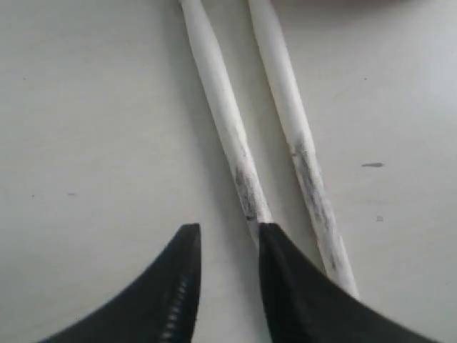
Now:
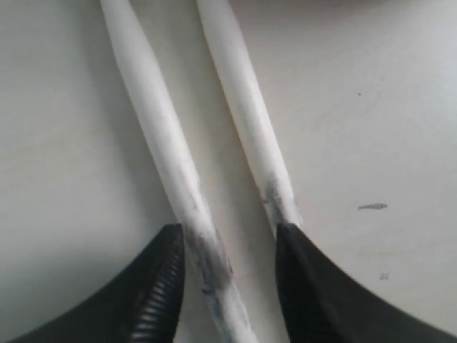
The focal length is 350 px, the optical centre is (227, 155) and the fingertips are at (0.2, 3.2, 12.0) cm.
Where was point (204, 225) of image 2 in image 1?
[250, 169]
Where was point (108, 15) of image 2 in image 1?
[186, 14]
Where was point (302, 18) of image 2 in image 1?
[327, 18]
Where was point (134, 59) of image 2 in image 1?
[204, 47]
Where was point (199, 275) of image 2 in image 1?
[245, 206]
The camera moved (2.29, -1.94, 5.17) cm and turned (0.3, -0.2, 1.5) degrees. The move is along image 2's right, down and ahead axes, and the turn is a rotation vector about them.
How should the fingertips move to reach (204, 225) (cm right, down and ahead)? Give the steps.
In image 1: (250, 169)
Lens distortion: small
Corrected for the turn = (250, 169) rotated by (-0.3, 0.2, -1.5) degrees = (252, 170)
Shift in y = 170 - 225 = -55 px
Pixels from centre = 170 - 155 = 15 px
Depth = (focal length * move down - pixels from centre * move ahead) / shift = (350 * (-1.94) - 15 * 5.17) / (-55) = (-679 - 77.55) / (-55) = -756.55 / (-55) = 13.8 cm
Right of the camera = (x - centre x) * depth / focal length = (204 - 227) * 13.8 / 350 = -0.9 cm
Down from the camera = (y - centre y) * depth / focal length = (225 - 155) * 13.8 / 350 = 2.8 cm
From the fingertips = (right, down, depth) - fingertips = (-0.9, 2.8, 13.8) - (0.2, 3.2, 12.0) = (-1.1, -0.4, 1.8) cm
Is that point where the fingertips would close? no
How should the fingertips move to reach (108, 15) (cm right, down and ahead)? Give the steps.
In image 1: (186, 14)
Lens distortion: small
Corrected for the turn = (186, 14) rotated by (-0.3, 0.2, -1.5) degrees = (184, 17)
Shift in x = 184 - 108 = 76 px
Pixels from centre = 184 - 227 = -43 px
Depth = (focal length * move right - pixels from centre * move ahead) / shift = (350 * 2.29 - (-43) * 5.17) / 76 = (801.5 - (-222.31)) / 76 = 1023.81 / 76 = 13.5 cm
Right of the camera = (x - centre x) * depth / focal length = (108 - 227) * 13.5 / 350 = -4.6 cm
Down from the camera = (y - centre y) * depth / focal length = (15 - 155) * 13.5 / 350 = -5.4 cm
From the fingertips = (right, down, depth) - fingertips = (-4.6, -5.4, 13.5) - (0.2, 3.2, 12.0) = (-4.8, -8.6, 1.5) cm
Is that point where the fingertips would close? no
